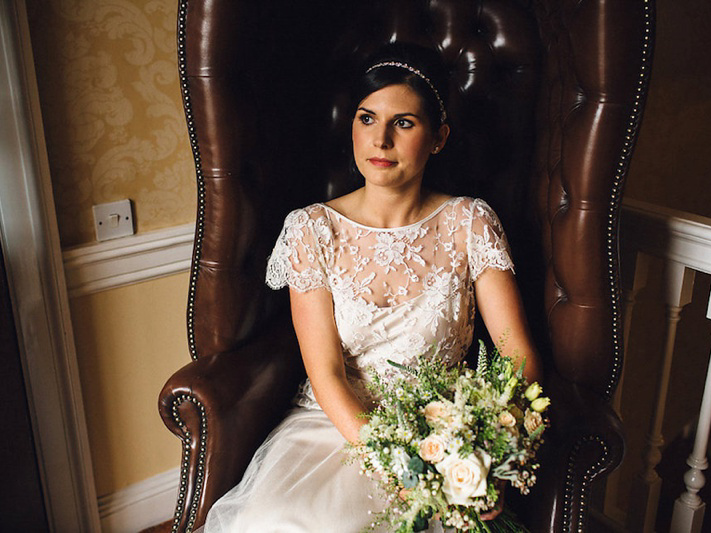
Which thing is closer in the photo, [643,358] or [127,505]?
[127,505]

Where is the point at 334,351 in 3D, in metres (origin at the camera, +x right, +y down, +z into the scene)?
(-0.05, 0.22, 1.76)

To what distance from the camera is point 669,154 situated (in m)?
3.04

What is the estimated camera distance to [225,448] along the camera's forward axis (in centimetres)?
170

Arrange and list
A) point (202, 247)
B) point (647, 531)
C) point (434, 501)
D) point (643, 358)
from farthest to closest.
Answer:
point (643, 358) → point (647, 531) → point (202, 247) → point (434, 501)

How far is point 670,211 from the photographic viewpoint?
1.92 metres

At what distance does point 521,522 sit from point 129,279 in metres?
1.36

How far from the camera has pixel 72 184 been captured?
203 centimetres

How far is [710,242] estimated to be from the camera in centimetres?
178

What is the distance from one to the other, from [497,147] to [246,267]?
81 centimetres

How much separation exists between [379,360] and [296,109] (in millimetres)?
768

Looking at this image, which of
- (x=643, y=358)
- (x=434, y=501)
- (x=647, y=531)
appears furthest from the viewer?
(x=643, y=358)

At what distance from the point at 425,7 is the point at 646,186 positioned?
1539 mm

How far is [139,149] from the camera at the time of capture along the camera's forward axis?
2.11 meters

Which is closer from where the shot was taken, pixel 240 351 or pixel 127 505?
pixel 240 351

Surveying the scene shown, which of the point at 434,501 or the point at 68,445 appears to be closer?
the point at 434,501

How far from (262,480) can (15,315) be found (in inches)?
37.0

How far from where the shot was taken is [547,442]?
161 cm

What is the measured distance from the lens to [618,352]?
1.79 m

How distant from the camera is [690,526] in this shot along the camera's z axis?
6.66ft

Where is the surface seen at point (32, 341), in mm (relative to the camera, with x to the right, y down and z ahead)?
(-968, 225, 2060)

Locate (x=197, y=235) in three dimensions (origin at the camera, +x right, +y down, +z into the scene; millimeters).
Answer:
(-418, -82, 1819)

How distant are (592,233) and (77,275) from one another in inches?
58.4
